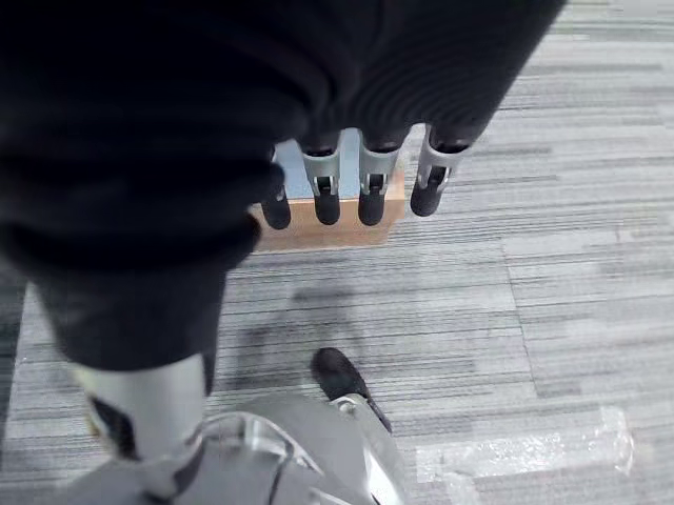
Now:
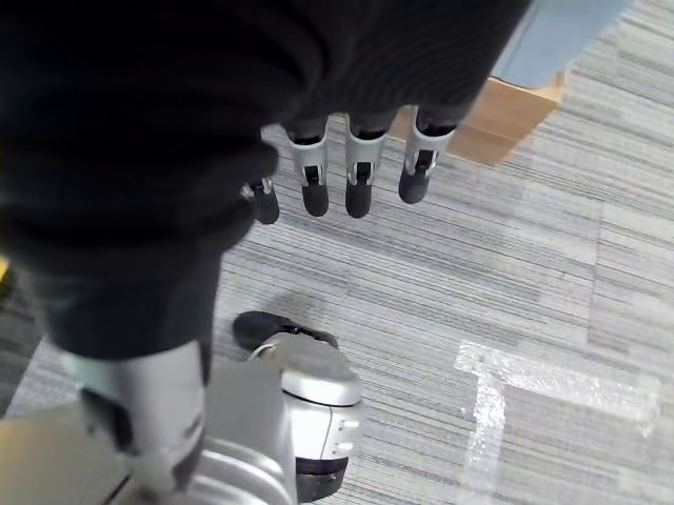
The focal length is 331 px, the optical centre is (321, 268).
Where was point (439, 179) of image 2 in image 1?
[335, 277]
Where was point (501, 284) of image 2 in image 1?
[432, 368]
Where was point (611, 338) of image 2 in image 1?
[559, 381]
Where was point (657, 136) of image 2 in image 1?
[532, 147]
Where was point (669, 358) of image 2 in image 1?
[624, 377]
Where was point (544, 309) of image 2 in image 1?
[485, 378]
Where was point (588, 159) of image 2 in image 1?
[472, 200]
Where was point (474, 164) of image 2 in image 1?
[364, 249]
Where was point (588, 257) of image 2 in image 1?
[506, 303]
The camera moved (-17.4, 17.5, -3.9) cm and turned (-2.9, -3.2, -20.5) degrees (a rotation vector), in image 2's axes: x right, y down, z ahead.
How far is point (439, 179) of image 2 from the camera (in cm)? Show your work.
Same point in image 1: (335, 277)
Lens distortion: small
Without the rotation = (335, 277) rotated by (2.9, 3.2, 20.5) degrees = (352, 268)
Disparity in y = 268 - 179 = 89 px
Pixels from centre = 268 - 268 = 0 px
Depth = (focal length * move down - pixels from centre * move ahead) / disparity = (331 * 17.5 - 0 * (-3.9)) / 89 = (5792.5 - 0) / 89 = 5792.5 / 89 = 65.1 cm
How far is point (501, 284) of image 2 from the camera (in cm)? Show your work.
Same point in image 1: (432, 368)
Lens distortion: small
Without the rotation = (432, 368) rotated by (2.9, 3.2, 20.5) degrees = (411, 387)
Disparity in y = 387 - 284 = 103 px
Pixels from centre = 387 - 268 = 119 px
Depth = (focal length * move down - pixels from centre * move ahead) / disparity = (331 * 17.5 - 119 * (-3.9)) / 103 = (5792.5 - (-464.1)) / 103 = 6256.6 / 103 = 60.7 cm
